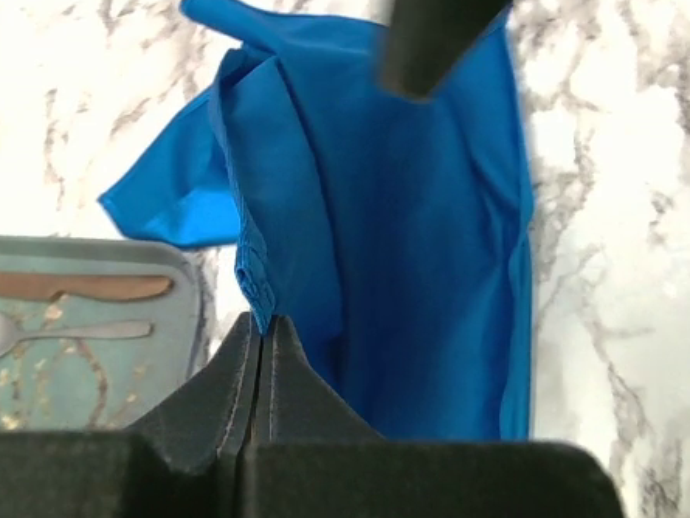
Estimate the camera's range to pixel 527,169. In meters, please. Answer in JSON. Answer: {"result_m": 0.332}
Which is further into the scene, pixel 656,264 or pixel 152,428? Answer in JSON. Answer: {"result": "pixel 656,264"}
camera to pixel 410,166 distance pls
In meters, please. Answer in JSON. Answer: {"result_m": 0.340}
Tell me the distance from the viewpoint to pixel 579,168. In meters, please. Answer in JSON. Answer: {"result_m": 0.333}
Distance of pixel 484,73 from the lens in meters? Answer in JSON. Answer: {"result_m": 0.356}
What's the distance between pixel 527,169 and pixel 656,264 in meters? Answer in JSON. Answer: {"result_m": 0.078}
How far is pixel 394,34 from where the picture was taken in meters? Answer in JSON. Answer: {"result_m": 0.088}
